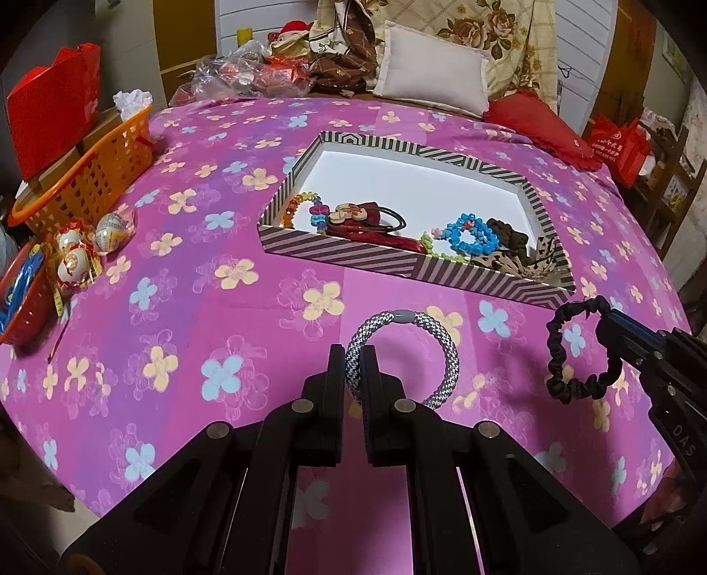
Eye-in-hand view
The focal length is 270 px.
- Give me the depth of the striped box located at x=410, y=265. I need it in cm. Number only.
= 23.4
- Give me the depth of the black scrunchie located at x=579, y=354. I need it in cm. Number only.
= 21.0
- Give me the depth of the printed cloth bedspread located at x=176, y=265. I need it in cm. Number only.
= 25.0
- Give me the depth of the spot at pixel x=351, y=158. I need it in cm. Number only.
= 37.4
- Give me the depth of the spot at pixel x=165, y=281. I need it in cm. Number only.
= 23.6
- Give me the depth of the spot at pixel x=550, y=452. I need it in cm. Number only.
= 15.6
